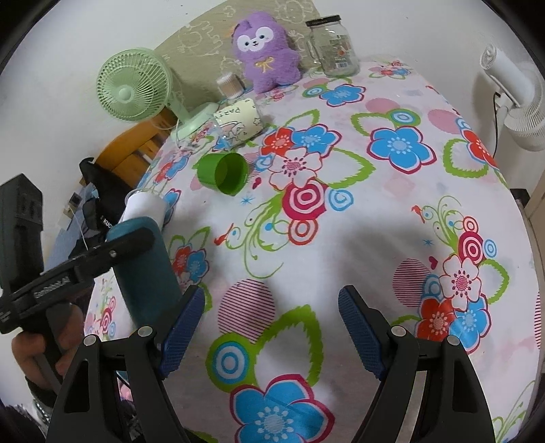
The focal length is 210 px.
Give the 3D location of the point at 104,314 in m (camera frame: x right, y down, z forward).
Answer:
(-0.313, 0.153, 0.280)

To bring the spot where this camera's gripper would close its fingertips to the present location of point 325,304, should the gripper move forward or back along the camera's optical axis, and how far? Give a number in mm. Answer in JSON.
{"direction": "forward", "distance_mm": 21}

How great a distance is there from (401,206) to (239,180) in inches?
7.77

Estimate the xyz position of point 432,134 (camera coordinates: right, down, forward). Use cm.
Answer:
(19.6, -12.0, 17.6)

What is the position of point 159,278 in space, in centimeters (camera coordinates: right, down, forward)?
(-9.6, 3.9, 16.1)

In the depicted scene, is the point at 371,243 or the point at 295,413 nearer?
the point at 295,413

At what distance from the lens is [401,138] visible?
19.4cm

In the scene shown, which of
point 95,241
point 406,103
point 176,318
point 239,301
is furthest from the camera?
point 95,241

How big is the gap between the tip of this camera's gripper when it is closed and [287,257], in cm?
5.9

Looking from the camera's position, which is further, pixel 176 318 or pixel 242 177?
pixel 242 177

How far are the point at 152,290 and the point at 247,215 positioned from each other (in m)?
0.13

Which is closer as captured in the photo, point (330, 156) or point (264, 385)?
point (264, 385)

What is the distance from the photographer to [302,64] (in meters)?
0.41

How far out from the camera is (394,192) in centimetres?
16.8

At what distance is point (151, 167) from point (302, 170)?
1.586 ft

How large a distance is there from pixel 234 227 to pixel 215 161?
81mm

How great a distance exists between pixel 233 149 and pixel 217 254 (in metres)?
0.19

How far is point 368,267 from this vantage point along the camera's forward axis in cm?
14.9

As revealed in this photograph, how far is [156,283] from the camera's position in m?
0.16

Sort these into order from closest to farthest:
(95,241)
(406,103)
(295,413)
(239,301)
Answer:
(295,413)
(239,301)
(406,103)
(95,241)

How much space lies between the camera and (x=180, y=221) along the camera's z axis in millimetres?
290

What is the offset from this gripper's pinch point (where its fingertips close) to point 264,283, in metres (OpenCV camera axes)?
(-0.006, 0.007, 0.053)

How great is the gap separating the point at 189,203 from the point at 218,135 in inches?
7.27

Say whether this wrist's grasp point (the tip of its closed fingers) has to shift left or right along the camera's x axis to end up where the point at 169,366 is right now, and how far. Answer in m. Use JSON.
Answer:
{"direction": "left", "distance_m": 0.042}

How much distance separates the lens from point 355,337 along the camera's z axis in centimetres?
8.7

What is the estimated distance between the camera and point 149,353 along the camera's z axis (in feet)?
0.20

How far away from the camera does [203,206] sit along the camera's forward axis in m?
0.28
